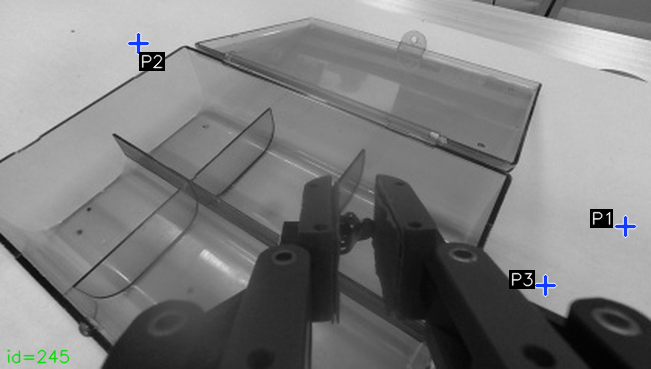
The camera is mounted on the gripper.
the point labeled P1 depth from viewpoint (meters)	0.159
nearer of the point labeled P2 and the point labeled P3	point labeled P3
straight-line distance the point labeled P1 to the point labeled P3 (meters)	0.056
